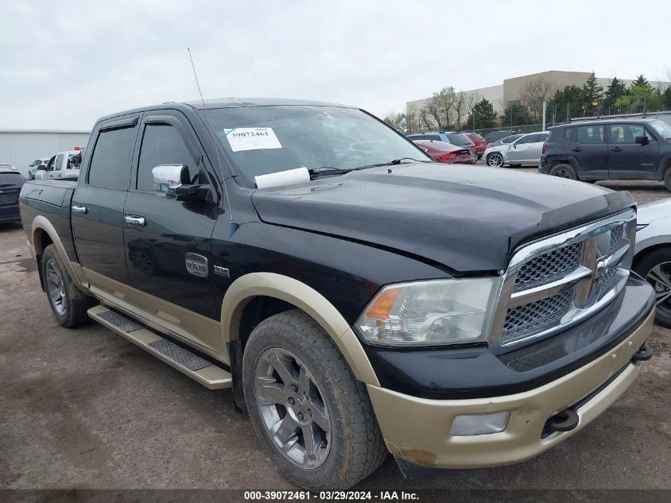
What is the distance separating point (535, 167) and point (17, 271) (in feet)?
55.7

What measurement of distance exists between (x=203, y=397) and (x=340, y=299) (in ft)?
6.30

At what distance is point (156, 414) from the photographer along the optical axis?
3392mm

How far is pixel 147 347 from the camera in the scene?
3.47 meters

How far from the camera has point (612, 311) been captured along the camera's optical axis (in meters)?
2.44

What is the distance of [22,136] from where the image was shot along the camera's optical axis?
107 ft

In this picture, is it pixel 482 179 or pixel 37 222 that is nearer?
pixel 482 179

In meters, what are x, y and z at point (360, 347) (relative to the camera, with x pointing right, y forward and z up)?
(0.10, 2.02, -0.37)

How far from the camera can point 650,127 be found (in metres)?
11.5

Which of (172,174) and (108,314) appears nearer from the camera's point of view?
(172,174)

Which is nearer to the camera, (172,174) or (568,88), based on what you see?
(172,174)

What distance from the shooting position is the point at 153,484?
2679 mm

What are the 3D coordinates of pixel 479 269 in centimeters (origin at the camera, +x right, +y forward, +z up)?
(52, 190, -7)

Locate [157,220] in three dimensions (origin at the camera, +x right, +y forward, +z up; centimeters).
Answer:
(-108, 319, 19)

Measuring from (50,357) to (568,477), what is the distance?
13.3ft

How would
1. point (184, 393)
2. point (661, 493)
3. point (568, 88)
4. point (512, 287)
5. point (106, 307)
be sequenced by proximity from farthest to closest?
point (568, 88) → point (106, 307) → point (184, 393) → point (661, 493) → point (512, 287)

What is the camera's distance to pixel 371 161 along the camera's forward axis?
11.1ft

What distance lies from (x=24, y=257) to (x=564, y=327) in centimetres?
948

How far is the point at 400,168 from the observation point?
322 centimetres

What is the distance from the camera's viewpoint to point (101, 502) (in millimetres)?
2560

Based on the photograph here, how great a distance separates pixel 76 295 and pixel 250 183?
2.93 meters

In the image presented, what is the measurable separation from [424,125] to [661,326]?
205ft

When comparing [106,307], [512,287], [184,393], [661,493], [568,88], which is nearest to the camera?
[512,287]
